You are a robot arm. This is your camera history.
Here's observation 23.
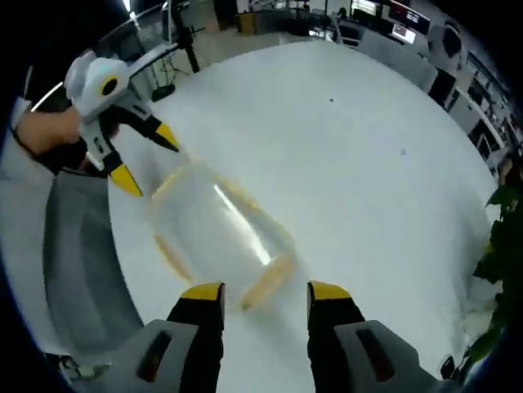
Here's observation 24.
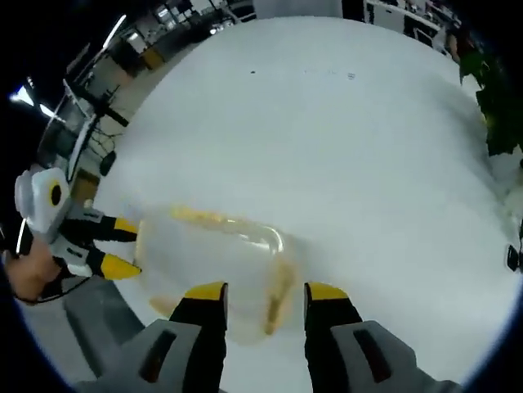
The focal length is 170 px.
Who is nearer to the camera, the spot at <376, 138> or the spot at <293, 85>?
the spot at <376, 138>
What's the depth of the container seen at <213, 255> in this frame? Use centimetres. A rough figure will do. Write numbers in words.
twenty-one centimetres
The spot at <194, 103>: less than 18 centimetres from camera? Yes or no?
no
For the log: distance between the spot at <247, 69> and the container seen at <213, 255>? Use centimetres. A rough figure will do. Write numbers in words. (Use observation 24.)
forty centimetres
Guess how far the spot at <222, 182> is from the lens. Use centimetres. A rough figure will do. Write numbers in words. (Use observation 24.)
twenty-four centimetres
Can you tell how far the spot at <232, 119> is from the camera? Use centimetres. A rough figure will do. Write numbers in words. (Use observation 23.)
thirty-four centimetres
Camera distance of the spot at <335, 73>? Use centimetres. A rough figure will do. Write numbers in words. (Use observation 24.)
twenty-five centimetres
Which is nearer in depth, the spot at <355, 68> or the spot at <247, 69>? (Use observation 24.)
the spot at <355, 68>
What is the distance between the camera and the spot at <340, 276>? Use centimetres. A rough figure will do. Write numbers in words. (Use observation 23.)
twenty centimetres
